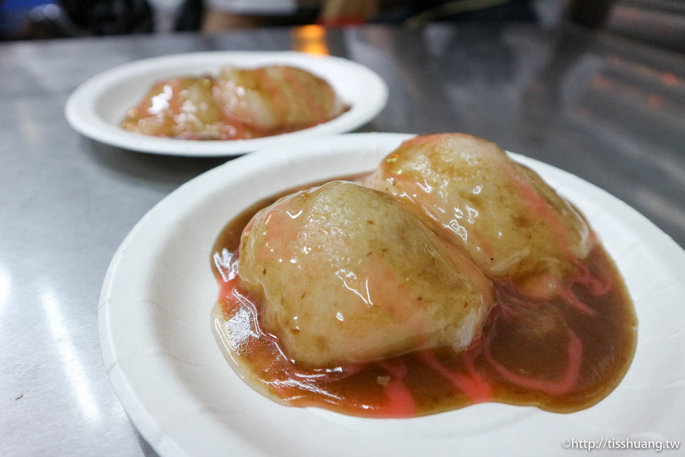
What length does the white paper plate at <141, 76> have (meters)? Best guess, 0.178 meters.
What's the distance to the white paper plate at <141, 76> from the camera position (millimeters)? The camera is 356 millimeters from the white paper plate at <141, 76>.
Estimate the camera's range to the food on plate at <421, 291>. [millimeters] Maybe 166 millimeters.
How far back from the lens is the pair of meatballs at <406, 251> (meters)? I'd say 0.170 meters.
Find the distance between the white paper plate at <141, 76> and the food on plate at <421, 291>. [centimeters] 26.0 centimeters
